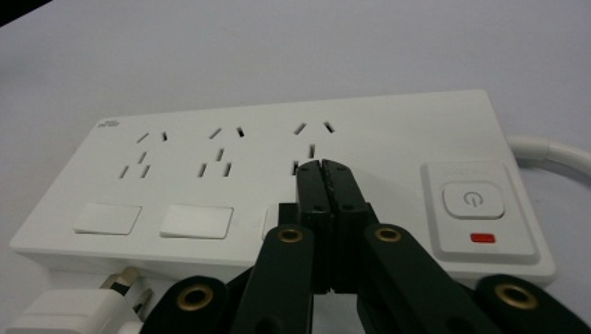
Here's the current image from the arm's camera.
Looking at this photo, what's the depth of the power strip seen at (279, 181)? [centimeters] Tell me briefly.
The power strip seen at (279, 181) appears at a camera distance of 12.6 centimeters.
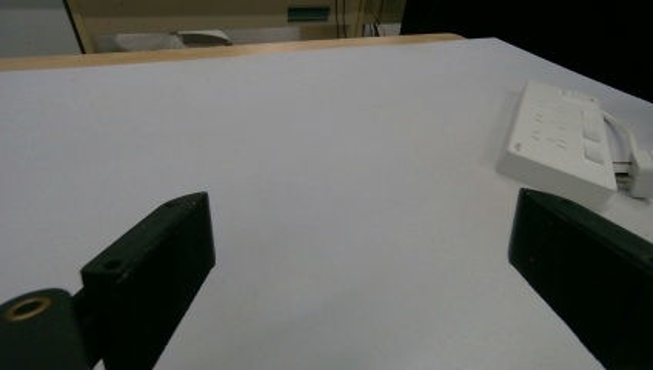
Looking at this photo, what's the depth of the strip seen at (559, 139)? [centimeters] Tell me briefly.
The strip seen at (559, 139) appears at a camera distance of 31.0 centimeters.
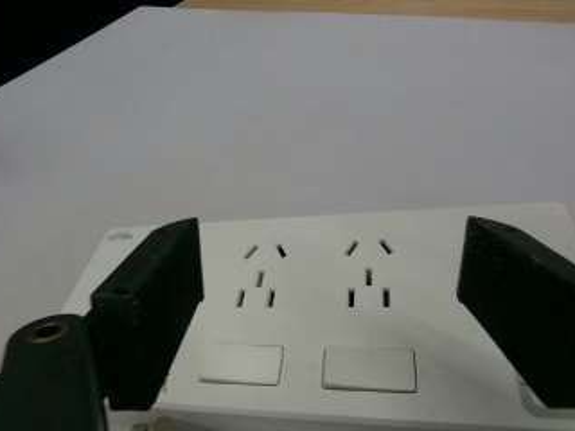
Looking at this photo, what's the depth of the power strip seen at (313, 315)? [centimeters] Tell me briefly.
The power strip seen at (313, 315) appears at a camera distance of 14.3 centimeters.
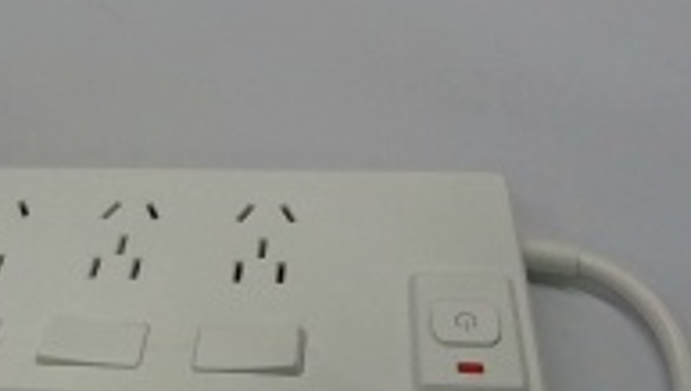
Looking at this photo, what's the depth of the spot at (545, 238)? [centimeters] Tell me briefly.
The spot at (545, 238) appears at a camera distance of 26.9 centimeters.
